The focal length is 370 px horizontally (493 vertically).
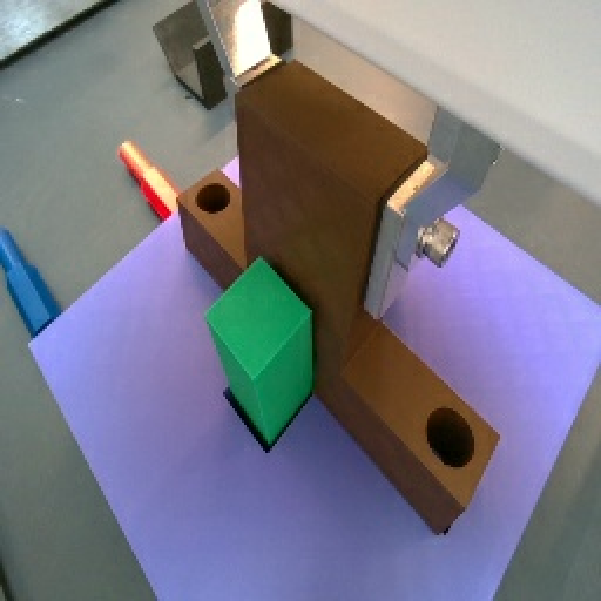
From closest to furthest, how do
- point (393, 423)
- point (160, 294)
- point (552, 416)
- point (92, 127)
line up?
point (393, 423)
point (552, 416)
point (160, 294)
point (92, 127)

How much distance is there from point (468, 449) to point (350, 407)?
0.166ft

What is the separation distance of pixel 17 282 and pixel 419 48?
30.4 centimetres

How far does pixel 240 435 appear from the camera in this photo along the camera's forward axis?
17.9cm

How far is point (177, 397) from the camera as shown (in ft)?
0.617

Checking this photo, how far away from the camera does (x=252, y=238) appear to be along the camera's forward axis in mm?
169

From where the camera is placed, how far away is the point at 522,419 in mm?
175

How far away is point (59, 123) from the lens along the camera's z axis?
0.379 metres

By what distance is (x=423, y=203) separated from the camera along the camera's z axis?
0.103 metres

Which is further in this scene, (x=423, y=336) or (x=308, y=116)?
(x=423, y=336)

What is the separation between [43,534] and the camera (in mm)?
215

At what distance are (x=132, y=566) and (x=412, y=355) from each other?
17.7 centimetres

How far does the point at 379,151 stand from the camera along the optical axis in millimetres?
118

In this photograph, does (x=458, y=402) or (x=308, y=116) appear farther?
(x=458, y=402)

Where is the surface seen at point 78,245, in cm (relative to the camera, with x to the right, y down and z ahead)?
(-18.1, -3.7, 30.7)

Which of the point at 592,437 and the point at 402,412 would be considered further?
the point at 592,437

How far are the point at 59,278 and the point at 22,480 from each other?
120 mm

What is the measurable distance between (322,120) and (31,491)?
0.788 ft

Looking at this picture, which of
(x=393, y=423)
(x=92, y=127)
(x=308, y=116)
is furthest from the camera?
(x=92, y=127)

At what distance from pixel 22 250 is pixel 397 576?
1.107ft

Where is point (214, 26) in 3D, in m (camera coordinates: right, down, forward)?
(-0.028, -0.073, 0.128)

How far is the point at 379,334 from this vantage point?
0.174m

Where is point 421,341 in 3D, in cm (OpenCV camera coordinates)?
(6.8, 1.5, 19.5)
